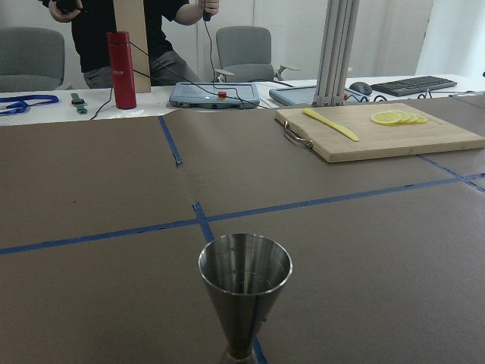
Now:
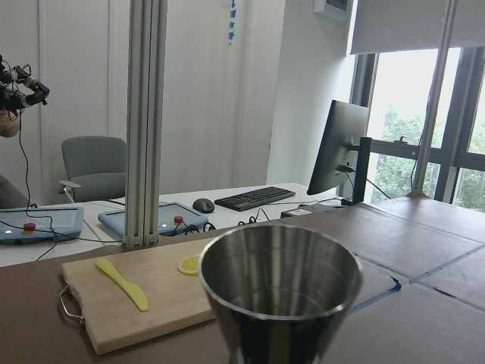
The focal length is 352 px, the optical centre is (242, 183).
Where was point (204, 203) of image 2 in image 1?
[362, 86]
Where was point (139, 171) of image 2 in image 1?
[336, 34]
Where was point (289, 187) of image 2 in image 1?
[449, 78]
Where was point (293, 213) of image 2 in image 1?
[464, 95]
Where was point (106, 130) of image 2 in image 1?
[252, 20]
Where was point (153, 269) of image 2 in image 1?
[350, 119]
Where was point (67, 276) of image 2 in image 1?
[285, 117]
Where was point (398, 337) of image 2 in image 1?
out of view
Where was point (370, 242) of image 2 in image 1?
out of view
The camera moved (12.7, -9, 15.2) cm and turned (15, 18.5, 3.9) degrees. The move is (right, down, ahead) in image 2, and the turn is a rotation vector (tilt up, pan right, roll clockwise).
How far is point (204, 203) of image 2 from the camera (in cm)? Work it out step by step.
In image 1: (362, 86)
Lens distortion: small
Without the rotation = (362, 86) rotated by (-15, -18.5, -3.9) degrees = (238, 180)
Shift in x = 238 - 204 = 34 px
Pixels from centre = 238 - 242 = -4 px
Depth = (focal length × move right - pixels from centre × move ahead) / shift = (352 × 12.7 - (-4) × 15.2) / 34 = (4470.4 - (-60.8)) / 34 = 4531.2 / 34 = 133.3 cm
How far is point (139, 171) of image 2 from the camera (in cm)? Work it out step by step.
In image 1: (336, 34)
Lens distortion: small
Without the rotation = (336, 34) rotated by (-15, -18.5, -3.9) degrees = (211, 135)
Shift in x = 211 - 139 = 72 px
Pixels from centre = 211 - 242 = -31 px
Depth = (focal length × move right - pixels from centre × move ahead) / shift = (352 × 12.7 - (-31) × 15.2) / 72 = (4470.4 - (-471.2)) / 72 = 4941.6 / 72 = 68.6 cm
